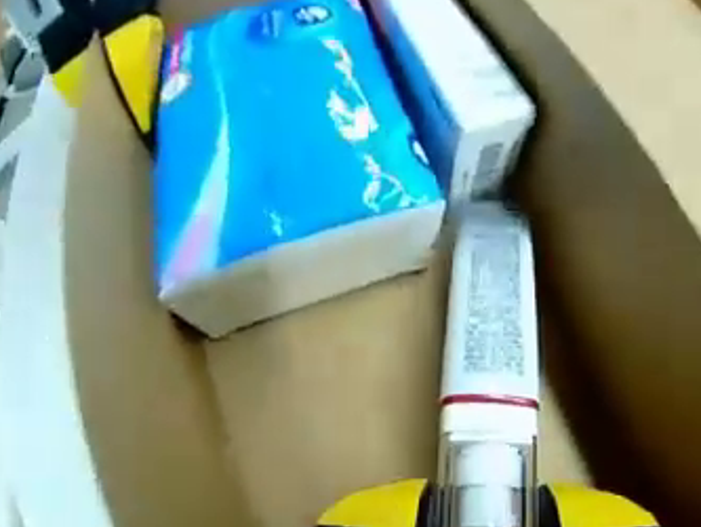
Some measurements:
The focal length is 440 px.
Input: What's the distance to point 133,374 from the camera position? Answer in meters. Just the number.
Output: 0.114
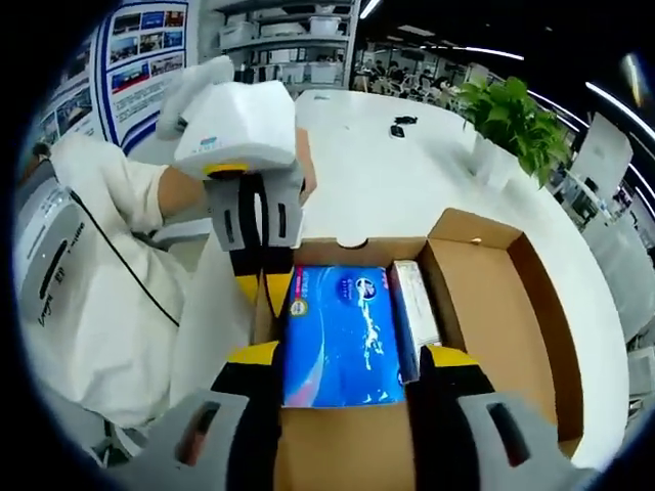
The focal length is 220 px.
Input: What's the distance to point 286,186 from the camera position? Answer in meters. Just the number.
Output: 0.152
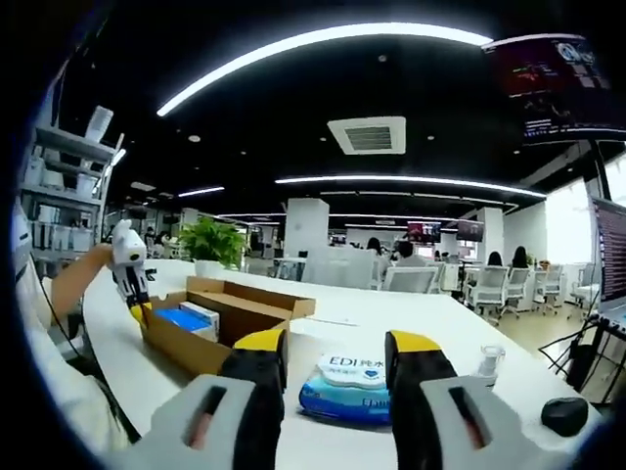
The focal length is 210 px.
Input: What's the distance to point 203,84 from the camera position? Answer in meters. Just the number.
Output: 1.416
